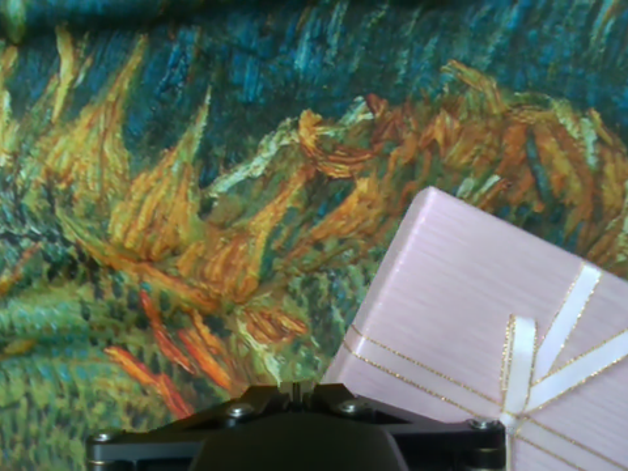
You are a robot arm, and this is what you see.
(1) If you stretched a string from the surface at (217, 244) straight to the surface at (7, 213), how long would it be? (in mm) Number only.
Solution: 102
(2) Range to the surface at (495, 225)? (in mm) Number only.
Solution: 257
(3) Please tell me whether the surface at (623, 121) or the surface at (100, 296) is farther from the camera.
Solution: surface at (623, 121)
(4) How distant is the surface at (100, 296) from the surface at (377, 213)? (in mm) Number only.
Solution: 147
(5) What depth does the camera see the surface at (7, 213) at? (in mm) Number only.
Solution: 286
